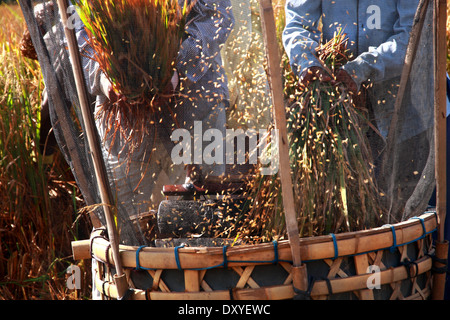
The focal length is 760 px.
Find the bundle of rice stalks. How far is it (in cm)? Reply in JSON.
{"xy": [321, 162], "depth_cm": 280.0}
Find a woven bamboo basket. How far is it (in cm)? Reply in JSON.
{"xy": [276, 266], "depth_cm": 253.2}
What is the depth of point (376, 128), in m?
2.938
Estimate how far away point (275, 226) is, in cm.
274.2
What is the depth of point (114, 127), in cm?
287.4
